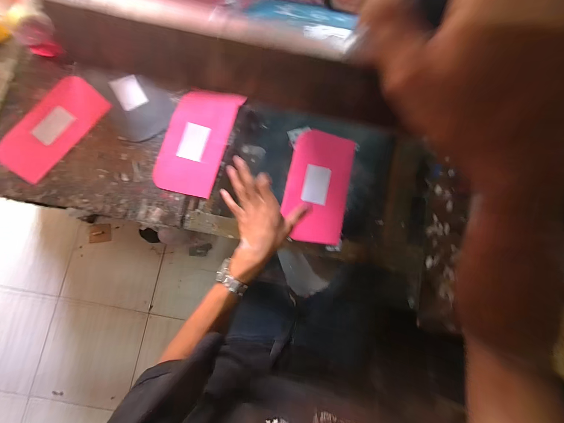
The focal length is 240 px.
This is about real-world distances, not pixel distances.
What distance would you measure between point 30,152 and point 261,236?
0.671 meters

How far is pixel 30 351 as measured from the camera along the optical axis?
1005 millimetres

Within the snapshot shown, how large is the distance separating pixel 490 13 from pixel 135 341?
1.312 meters

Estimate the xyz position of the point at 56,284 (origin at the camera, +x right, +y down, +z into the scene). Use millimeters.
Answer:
(-987, 318, 1038)

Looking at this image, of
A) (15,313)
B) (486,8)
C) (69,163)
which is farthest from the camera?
(15,313)

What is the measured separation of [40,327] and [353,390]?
4.224 feet

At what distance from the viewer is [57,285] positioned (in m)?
1.036

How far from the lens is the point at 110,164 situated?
1.614ft

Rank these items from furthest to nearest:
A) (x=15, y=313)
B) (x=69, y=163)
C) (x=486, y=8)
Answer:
(x=15, y=313), (x=69, y=163), (x=486, y=8)

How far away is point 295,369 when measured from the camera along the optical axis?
0.474 metres

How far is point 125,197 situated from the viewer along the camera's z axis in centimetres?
48.7

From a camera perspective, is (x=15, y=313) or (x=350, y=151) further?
(x=15, y=313)

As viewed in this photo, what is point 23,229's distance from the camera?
1.093 m

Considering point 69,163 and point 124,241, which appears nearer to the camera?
point 69,163

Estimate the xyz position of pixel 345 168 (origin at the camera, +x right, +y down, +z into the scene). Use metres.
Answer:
(0.135, -0.091, 0.503)

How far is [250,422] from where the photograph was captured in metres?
0.276

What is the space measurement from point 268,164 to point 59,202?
66.4 centimetres

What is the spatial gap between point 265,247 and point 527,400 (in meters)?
0.319

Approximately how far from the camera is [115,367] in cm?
99.9

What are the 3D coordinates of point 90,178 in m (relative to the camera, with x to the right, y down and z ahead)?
(-0.389, -0.068, 0.481)

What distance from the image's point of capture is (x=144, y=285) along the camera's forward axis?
104.2 centimetres

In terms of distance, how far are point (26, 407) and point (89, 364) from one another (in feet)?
0.942

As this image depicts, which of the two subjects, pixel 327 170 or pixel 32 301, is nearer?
pixel 327 170
